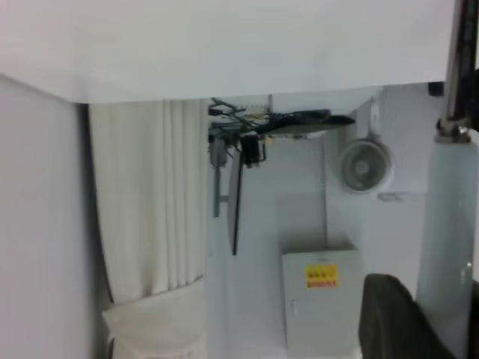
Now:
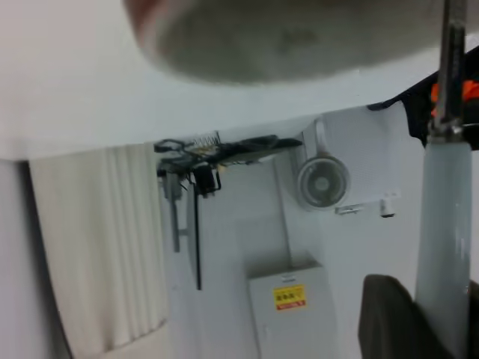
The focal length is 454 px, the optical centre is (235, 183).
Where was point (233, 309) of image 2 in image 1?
[264, 280]
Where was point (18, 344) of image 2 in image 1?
[63, 278]
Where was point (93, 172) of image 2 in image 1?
[148, 123]
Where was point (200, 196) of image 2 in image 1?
[244, 165]
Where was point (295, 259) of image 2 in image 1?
[331, 239]
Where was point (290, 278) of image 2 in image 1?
[324, 257]
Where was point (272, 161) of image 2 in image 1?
[320, 138]
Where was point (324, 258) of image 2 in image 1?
[361, 242]
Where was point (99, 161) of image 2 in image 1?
[154, 113]
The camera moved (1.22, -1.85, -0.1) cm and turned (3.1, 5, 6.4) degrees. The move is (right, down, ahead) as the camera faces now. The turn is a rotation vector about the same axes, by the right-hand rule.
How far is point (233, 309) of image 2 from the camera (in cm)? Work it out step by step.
Match in image 1: (264, 280)
Lens distortion: small
Corrected for the turn = (264, 280) rotated by (-3.1, -5, -6.4) degrees = (237, 304)
Disparity in y = 304 − 309 = -5 px, too small to triangulate
Depth by eye ≈ 193.4 cm
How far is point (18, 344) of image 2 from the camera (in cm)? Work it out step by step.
Match in image 1: (63, 278)
Lens distortion: small
Corrected for the turn = (63, 278) rotated by (-3.1, -5, -6.4) degrees = (27, 330)
Disparity in y = 330 − 344 = -14 px
Pixels from centre = 330 − 183 = 147 px
Depth = (focal length × move down − pixels from centre × move ahead) / disparity = (454 × (-1.85) − 147 × (-0.1)) / (-14) = (-839.9 − (-14.7)) / (-14) = -825.2 / (-14) = 58.9 cm
